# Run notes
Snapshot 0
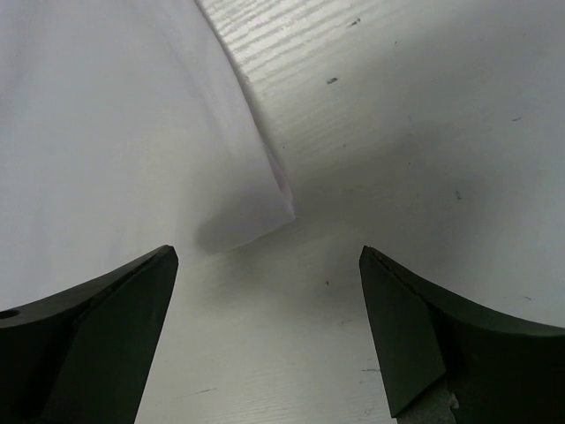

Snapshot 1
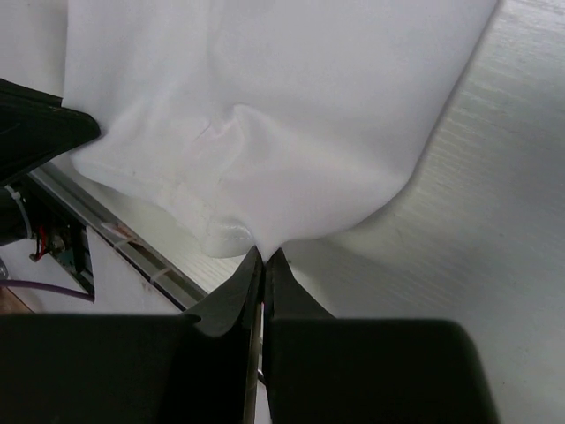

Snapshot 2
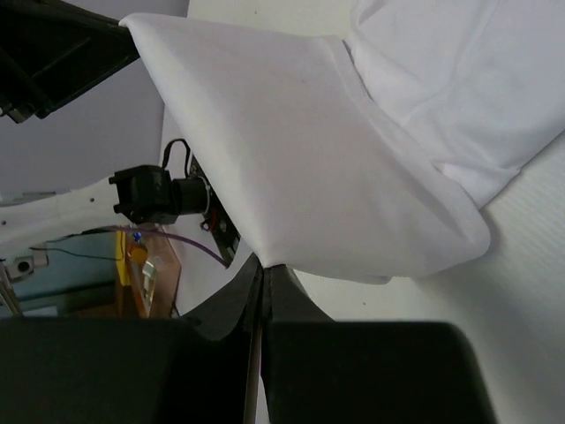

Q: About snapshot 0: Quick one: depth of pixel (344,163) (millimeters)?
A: 153 mm
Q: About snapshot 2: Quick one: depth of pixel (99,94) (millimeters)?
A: 695 mm
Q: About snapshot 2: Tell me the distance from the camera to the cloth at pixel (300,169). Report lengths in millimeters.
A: 182 mm
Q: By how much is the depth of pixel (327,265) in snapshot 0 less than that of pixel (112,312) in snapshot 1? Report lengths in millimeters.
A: 185 mm
